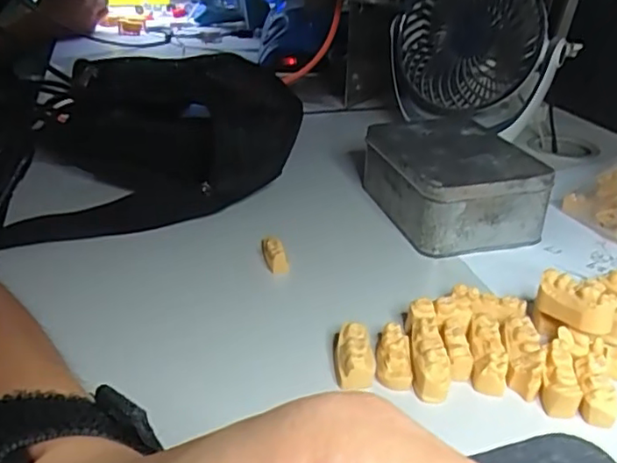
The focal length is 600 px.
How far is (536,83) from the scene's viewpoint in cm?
50.5

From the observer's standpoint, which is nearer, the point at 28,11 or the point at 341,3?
the point at 341,3

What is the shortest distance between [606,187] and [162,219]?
12.16 inches

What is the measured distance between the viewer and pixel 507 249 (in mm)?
401

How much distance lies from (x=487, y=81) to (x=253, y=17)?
0.559 meters

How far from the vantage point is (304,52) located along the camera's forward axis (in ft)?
2.418

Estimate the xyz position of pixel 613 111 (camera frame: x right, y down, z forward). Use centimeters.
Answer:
(31.3, -12.2, 61.1)

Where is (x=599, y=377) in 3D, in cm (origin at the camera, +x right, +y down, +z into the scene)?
(13.5, 6.8, 27.6)

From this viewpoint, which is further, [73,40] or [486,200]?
[73,40]

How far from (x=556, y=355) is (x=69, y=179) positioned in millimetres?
386

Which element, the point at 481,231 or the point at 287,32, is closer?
the point at 481,231

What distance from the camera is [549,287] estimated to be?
31.2 centimetres

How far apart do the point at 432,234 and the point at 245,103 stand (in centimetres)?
18.5

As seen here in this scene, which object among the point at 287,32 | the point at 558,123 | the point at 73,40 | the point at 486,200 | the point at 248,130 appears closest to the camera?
the point at 486,200

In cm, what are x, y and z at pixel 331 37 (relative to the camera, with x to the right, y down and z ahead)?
(2.6, -21.9, 67.3)

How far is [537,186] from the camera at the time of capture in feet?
1.253

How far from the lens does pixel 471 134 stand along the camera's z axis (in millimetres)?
450

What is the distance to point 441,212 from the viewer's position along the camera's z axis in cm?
37.2

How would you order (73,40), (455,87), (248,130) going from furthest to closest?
(73,40)
(455,87)
(248,130)

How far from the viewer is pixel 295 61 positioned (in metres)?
0.751

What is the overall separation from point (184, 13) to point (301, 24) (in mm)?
381

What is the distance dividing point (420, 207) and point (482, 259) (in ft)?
0.184

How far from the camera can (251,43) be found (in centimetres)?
87.4
